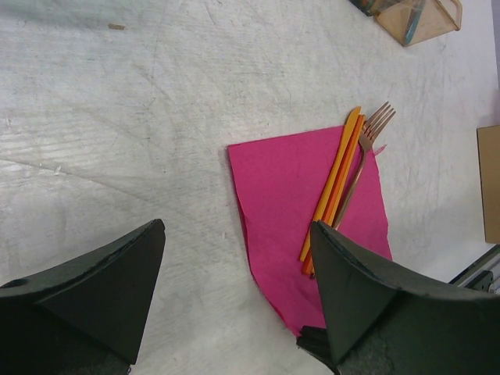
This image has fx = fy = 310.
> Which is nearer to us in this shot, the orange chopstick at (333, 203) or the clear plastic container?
The orange chopstick.
